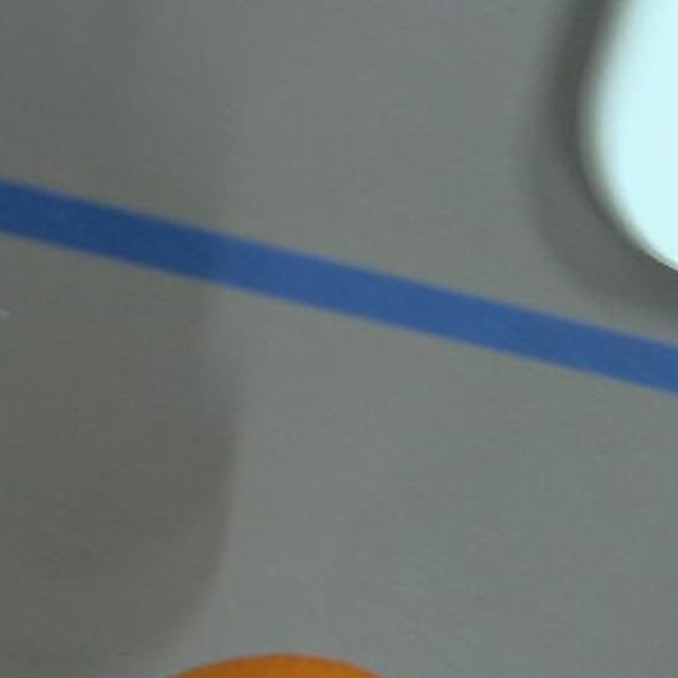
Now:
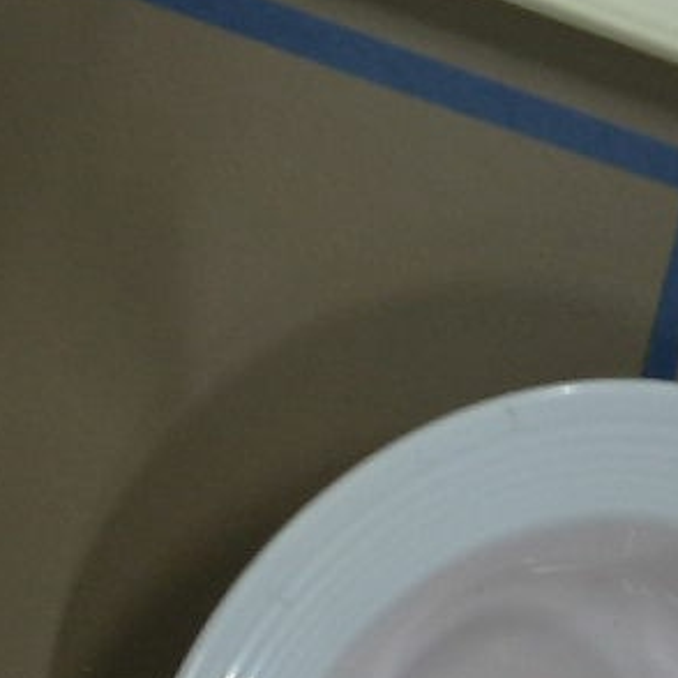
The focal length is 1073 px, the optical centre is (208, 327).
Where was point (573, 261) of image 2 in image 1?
out of view
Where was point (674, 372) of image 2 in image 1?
out of view
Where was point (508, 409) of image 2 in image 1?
out of view
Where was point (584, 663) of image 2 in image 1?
out of view
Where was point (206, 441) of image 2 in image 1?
out of view
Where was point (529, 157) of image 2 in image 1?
out of view
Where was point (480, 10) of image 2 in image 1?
out of view
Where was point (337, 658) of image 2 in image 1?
out of view
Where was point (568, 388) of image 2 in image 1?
out of view
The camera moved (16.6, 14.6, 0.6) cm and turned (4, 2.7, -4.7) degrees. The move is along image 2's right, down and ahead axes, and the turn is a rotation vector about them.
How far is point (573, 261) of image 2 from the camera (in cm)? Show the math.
Match in image 1: out of view, so can't triangulate
Depth by eye ≈ 27.0 cm
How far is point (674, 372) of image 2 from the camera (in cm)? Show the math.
Match in image 1: out of view, so can't triangulate
Depth by eye ≈ 27.7 cm
